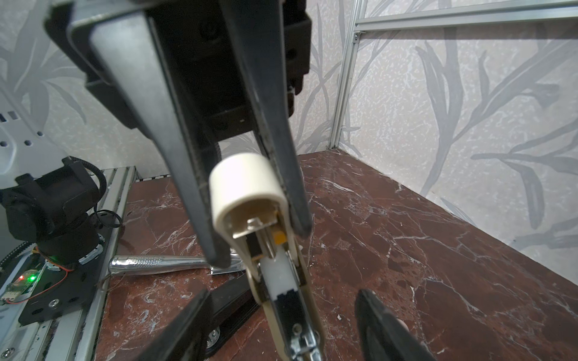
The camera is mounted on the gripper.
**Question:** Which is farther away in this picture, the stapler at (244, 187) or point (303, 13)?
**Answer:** point (303, 13)

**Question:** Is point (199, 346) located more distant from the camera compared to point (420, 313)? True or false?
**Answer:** False

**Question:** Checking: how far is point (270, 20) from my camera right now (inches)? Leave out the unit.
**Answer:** 2.6

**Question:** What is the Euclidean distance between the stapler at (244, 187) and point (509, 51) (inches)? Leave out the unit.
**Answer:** 24.9

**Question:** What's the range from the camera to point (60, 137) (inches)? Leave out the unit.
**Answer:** 20.0

